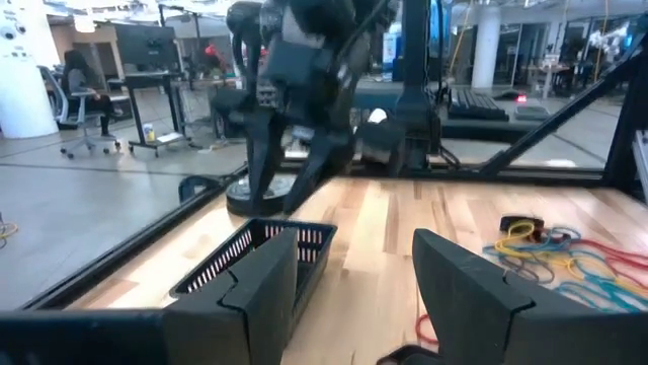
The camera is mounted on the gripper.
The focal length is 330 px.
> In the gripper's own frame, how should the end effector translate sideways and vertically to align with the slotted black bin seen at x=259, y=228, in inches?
left by 3.7 in and down by 5.2 in
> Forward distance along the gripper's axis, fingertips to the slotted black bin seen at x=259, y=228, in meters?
0.265 m
